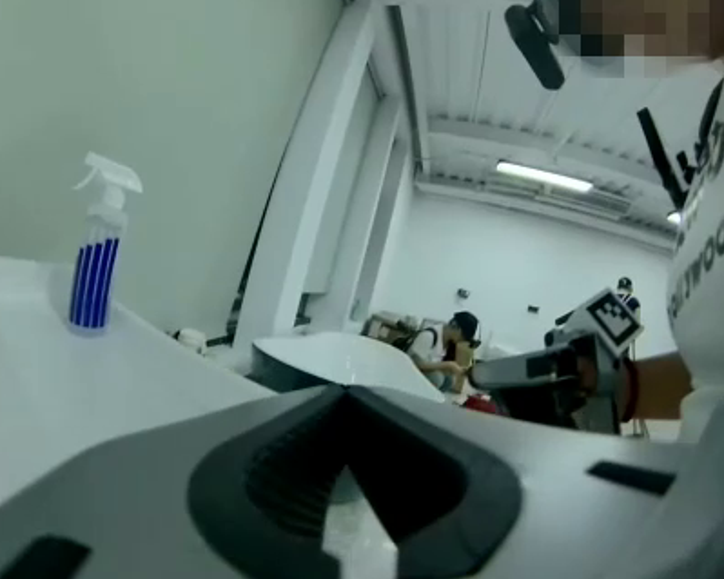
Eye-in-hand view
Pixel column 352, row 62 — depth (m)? I'd estimate 1.142 meters.
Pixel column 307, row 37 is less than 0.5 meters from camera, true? nope
